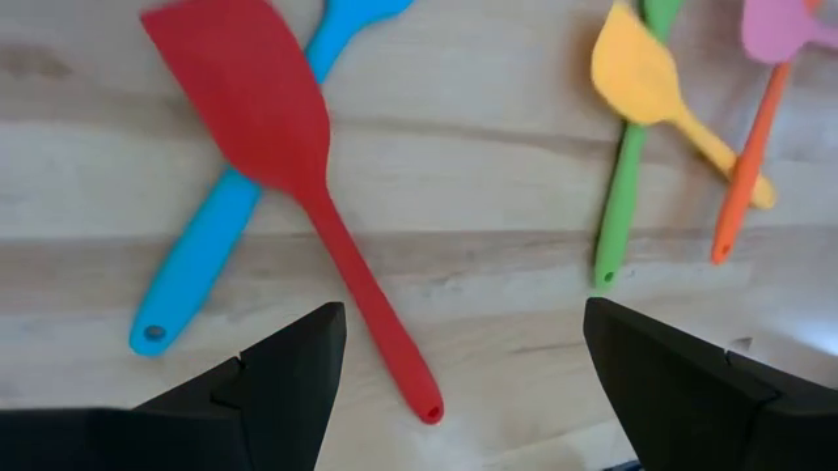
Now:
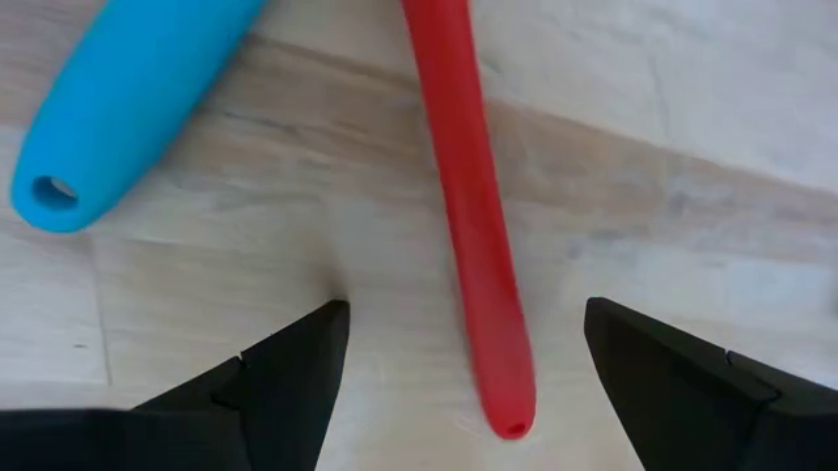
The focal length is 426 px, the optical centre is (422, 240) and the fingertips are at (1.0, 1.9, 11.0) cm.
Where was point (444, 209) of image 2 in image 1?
[347, 289]
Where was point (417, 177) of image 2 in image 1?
[325, 278]
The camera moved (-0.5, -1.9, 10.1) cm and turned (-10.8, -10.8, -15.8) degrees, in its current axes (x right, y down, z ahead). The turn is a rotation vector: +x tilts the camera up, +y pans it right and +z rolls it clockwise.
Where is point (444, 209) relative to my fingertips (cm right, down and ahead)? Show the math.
Match in image 1: (347, 289)
Lens distortion: small, but there's too little parallax to triangulate reliably
Estimated depth ≈ 10.3 cm
Right of the camera = (x − centre x) × depth ÷ focal length = (444 − 422) × 10.3 ÷ 426 = 0.5 cm
Down from the camera = (y − centre y) × depth ÷ focal length = (209 − 240) × 10.3 ÷ 426 = -0.7 cm
From the fingertips = (right, down, depth) − fingertips = (0.5, -0.7, 10.3) − (1.0, 1.9, 11.0) = (-0.5, -2.6, -0.7) cm
If I closed now, would that point be between the fingertips? no
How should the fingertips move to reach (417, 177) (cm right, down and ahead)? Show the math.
Match in image 1: (325, 278)
Lens distortion: small, but there's too little parallax to triangulate reliably
Estimated depth ≈ 9.8 cm
Right of the camera = (x − centre x) × depth ÷ focal length = (417 − 422) × 9.8 ÷ 426 = -0.1 cm
Down from the camera = (y − centre y) × depth ÷ focal length = (177 − 240) × 9.8 ÷ 426 = -1.4 cm
From the fingertips = (right, down, depth) − fingertips = (-0.1, -1.4, 9.8) − (1.0, 1.9, 11.0) = (-1.1, -3.3, -1.2) cm
If I closed now, would that point be between the fingertips? no
